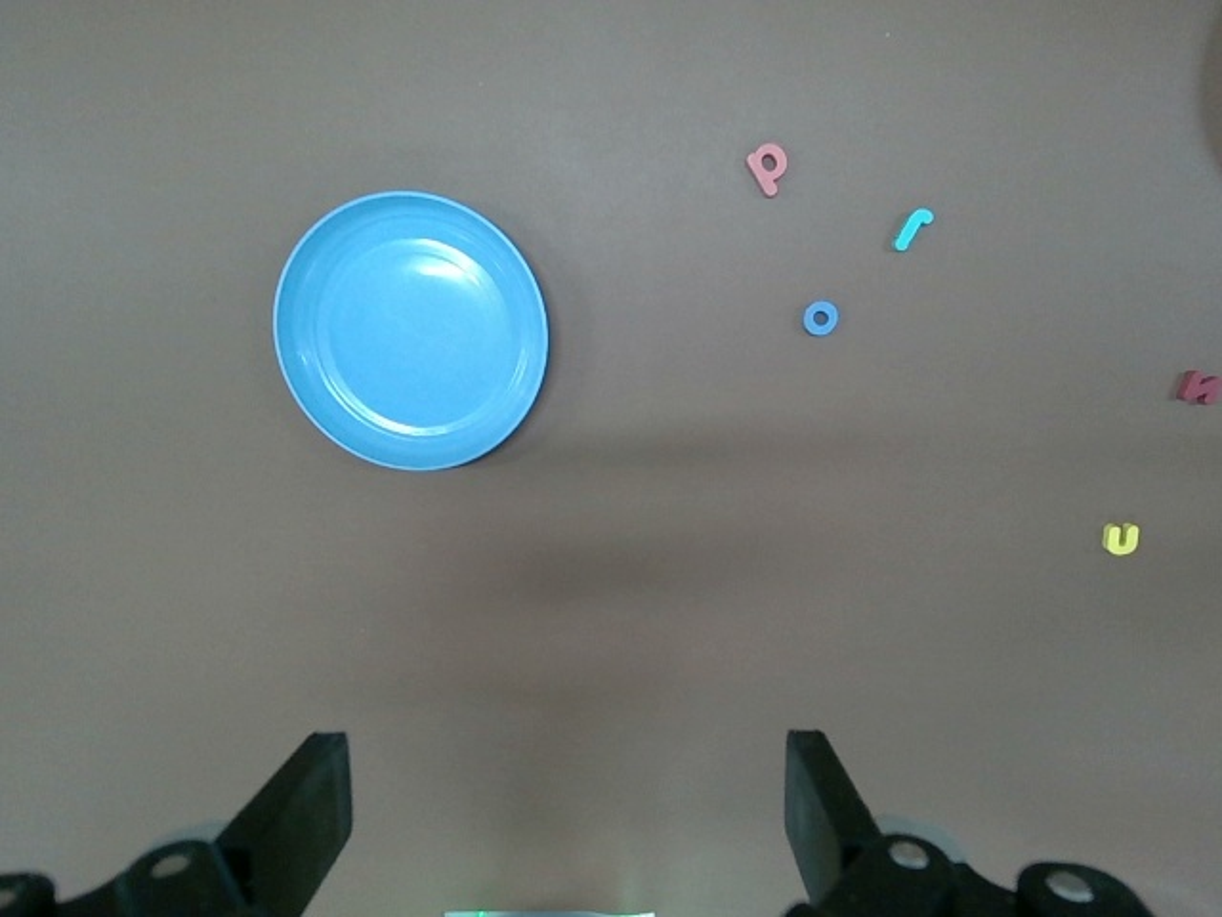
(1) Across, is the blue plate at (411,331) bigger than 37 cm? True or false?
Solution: false
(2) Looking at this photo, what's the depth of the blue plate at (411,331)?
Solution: roughly 54.7 cm
